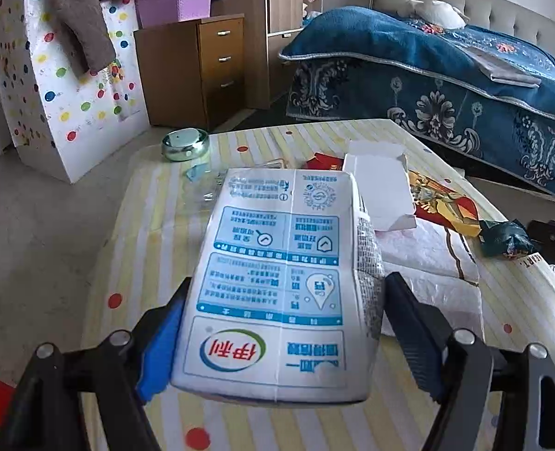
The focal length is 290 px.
[request] Determine whether the surface at x=165, y=68 is positioned at a distance of less than 70 centimetres from the camera. (Y/N)
[reply] N.
[request] If I'm looking through this camera, how far away is the surface at x=369, y=315?
[reply] Approx. 9.2 centimetres.
[request] Which has the larger distance to the camera, the surface at x=320, y=186 or the surface at x=148, y=135?
[reply] The surface at x=148, y=135.
[request] How much larger is the depth of the surface at x=199, y=57 than that of the surface at x=419, y=364?
[reply] Approx. 104.8 centimetres.
[request] How far is the surface at x=90, y=165 from me, looking through this camera?
[reply] Approx. 118.6 centimetres.
